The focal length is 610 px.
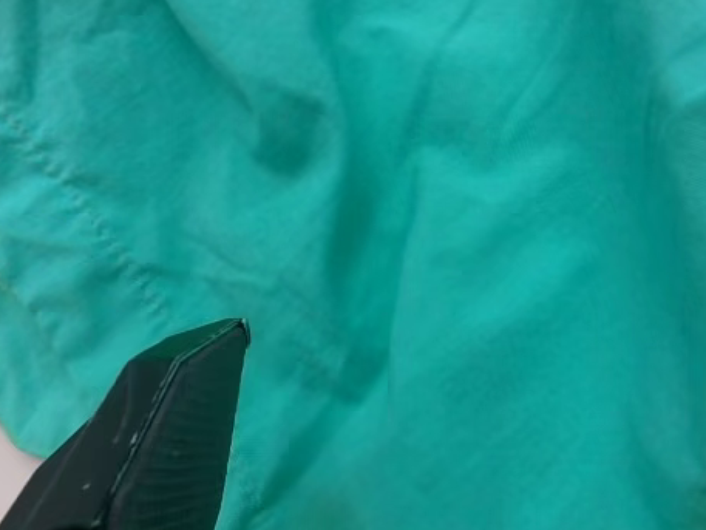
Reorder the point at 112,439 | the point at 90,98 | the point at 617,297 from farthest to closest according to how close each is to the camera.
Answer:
the point at 90,98
the point at 617,297
the point at 112,439

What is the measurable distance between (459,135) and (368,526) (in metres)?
0.067

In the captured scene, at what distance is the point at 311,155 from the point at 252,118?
1.4 centimetres

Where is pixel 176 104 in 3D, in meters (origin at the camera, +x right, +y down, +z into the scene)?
(-0.036, -0.033, 0.125)

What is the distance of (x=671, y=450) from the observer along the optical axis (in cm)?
7.7

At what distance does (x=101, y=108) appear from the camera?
128 millimetres

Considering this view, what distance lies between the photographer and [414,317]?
98 millimetres

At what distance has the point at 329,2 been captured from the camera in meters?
0.104

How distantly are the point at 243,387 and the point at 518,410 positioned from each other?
0.170 ft

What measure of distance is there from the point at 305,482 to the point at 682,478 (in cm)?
6.4

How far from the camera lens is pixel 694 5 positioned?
7.2 cm

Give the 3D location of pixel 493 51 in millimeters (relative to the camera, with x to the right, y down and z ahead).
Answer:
(23, -35, 98)

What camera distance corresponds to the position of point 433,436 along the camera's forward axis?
9.5cm

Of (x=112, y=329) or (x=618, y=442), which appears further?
(x=112, y=329)

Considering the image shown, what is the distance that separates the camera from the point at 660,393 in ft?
0.262

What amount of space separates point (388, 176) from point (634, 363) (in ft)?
0.165

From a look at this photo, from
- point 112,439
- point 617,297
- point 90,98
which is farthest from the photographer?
point 90,98

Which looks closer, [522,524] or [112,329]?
[522,524]

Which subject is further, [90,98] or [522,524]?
[90,98]

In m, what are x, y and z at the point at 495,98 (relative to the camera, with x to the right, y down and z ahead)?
(0.023, -0.027, 0.097)

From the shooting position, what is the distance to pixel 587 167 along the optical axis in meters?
0.092

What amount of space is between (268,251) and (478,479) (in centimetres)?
5.3

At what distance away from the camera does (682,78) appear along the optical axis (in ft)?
0.235
